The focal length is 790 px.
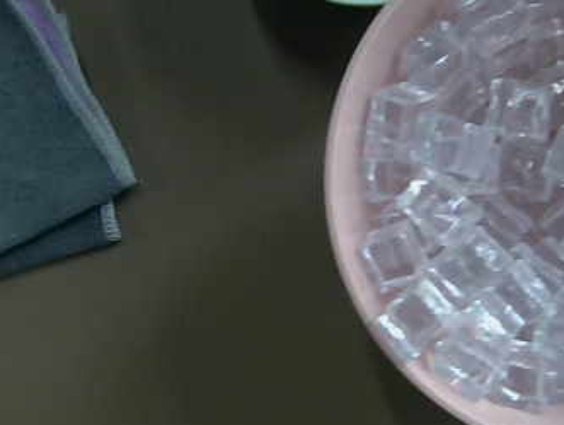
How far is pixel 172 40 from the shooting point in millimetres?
397

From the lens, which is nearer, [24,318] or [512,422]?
[512,422]

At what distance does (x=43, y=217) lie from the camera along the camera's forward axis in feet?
1.31

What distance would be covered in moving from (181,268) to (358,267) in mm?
133

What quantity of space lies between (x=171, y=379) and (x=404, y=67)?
198mm

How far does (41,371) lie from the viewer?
0.41 m

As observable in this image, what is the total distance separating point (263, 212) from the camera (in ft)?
1.27

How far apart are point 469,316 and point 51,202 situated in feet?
0.70

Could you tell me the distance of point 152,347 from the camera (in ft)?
1.31

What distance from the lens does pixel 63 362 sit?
0.41 metres

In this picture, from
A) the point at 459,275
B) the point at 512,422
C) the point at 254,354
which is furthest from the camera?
the point at 254,354

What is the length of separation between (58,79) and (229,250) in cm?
11.7

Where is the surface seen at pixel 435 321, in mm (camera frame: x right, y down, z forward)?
(59, 42, 300)

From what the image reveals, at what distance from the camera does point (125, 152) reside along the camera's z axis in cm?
40.1

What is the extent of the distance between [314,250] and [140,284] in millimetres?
90

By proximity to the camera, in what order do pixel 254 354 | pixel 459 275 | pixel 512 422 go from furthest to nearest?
1. pixel 254 354
2. pixel 459 275
3. pixel 512 422

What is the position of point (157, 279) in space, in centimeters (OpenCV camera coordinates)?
(-6.2, 3.3, 39.9)

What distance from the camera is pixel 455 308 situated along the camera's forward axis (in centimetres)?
31.0

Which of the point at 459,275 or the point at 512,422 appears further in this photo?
the point at 459,275

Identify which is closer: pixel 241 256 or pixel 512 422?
pixel 512 422

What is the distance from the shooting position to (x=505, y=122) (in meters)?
0.32

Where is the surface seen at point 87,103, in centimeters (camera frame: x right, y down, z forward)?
(-9.5, -5.3, 40.0)

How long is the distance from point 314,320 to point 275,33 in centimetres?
14.0
